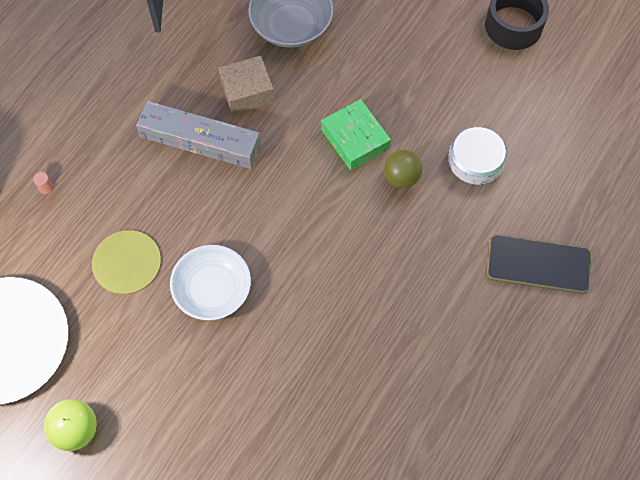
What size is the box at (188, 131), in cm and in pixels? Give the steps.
True span ≈ 18.6 cm
Opposite edges: (140, 118), (257, 151)
Span in pixels = √((257 - 140)² + (151 - 118)²) = 122 px
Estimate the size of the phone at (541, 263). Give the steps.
True span ≈ 14.5 cm
Opposite edges: (488, 256), (589, 271)
Span in pixels = √((589 - 488)² + (271 - 256)²) = 102 px
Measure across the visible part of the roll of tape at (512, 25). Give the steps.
True span ≈ 9.3 cm
Opposite edges: (485, 25), (544, 25)
Span in pixels = 544 - 485 = 59 px
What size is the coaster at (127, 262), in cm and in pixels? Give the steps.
True span ≈ 9.8 cm
Opposite edges: (92, 262), (160, 262)
Span in pixels = 160 - 92 = 68 px
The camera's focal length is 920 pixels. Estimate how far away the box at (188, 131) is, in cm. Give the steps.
Depth = focal length · true span / span in pixels = 920 · 18.6 / 122 = 140.3 cm
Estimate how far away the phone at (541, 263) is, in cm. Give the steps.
Depth = focal length · true span / span in pixels = 920 · 14.5 / 102 = 130.8 cm
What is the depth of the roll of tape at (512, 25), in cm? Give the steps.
Depth = focal length · true span / span in pixels = 920 · 9.3 / 59 = 145.0 cm
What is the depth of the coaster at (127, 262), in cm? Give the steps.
Depth = focal length · true span / span in pixels = 920 · 9.8 / 68 = 132.6 cm
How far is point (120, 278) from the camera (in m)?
1.315
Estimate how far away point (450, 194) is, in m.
1.374
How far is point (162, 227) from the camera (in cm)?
135.2
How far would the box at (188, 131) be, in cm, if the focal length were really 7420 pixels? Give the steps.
Depth = focal length · true span / span in pixels = 7420 · 18.6 / 122 = 1131.2 cm
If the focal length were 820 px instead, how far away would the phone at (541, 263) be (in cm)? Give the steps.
Depth = focal length · true span / span in pixels = 820 · 14.5 / 102 = 116.6 cm
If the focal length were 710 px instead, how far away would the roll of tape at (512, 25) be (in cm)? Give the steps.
Depth = focal length · true span / span in pixels = 710 · 9.3 / 59 = 111.9 cm
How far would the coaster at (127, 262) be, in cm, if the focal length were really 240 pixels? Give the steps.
Depth = focal length · true span / span in pixels = 240 · 9.8 / 68 = 34.6 cm
